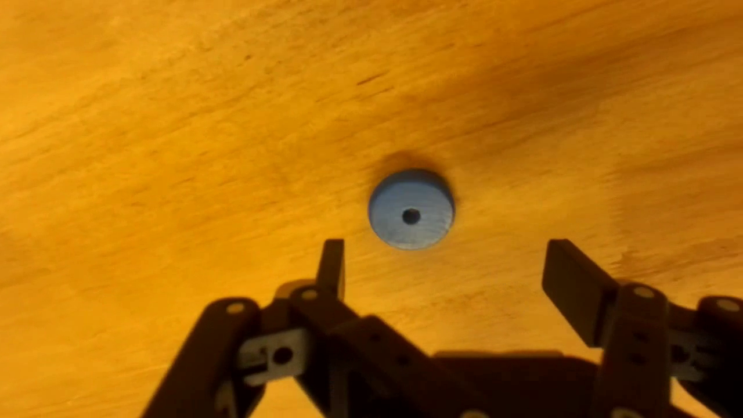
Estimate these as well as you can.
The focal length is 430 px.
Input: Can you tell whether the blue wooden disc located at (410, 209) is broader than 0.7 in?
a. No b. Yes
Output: b
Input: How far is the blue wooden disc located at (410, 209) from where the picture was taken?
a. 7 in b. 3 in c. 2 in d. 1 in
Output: a
